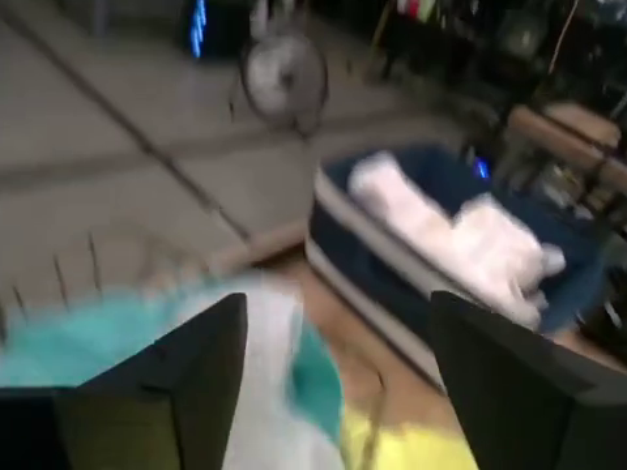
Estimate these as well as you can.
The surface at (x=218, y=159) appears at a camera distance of 2.33 meters.
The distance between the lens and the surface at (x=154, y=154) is 2.16 meters.
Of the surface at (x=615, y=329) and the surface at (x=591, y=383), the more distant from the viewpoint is the surface at (x=615, y=329).
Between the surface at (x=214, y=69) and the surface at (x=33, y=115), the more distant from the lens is the surface at (x=214, y=69).
